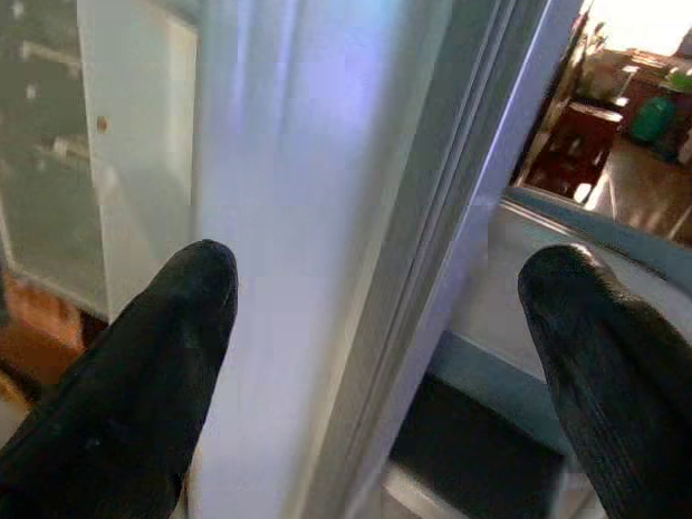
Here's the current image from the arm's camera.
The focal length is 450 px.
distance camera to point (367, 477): 0.264 m
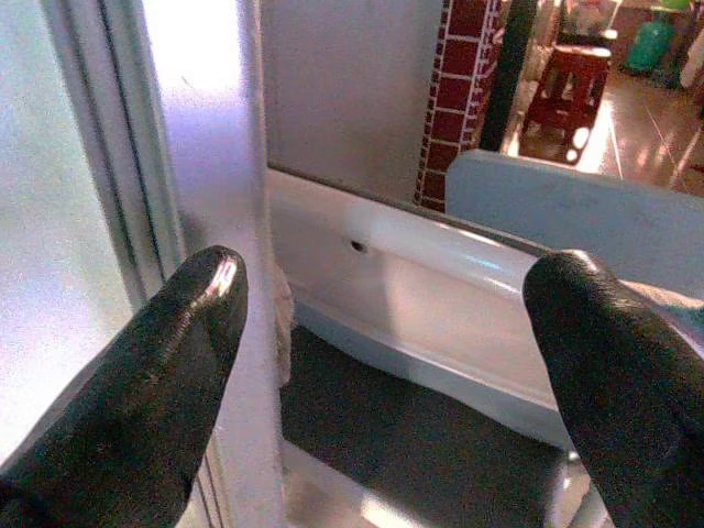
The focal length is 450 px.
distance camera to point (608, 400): 0.071 m
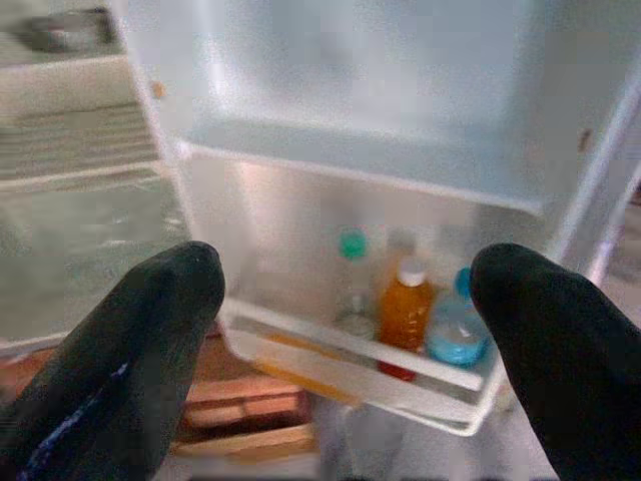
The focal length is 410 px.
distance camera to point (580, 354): 0.065 m
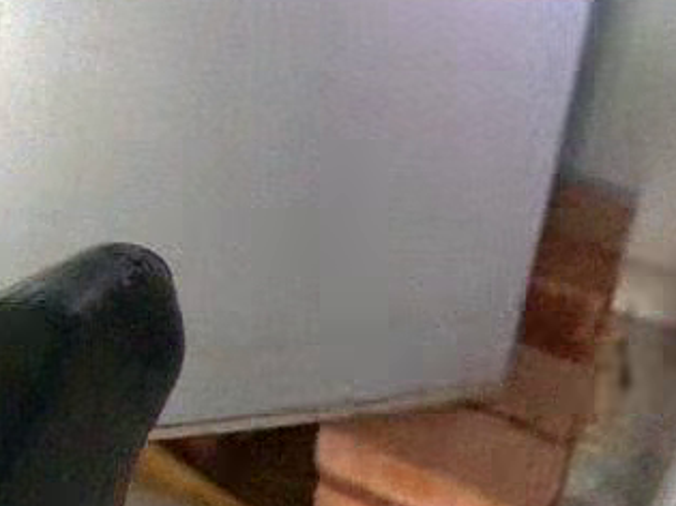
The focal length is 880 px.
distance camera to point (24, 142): 0.530 m
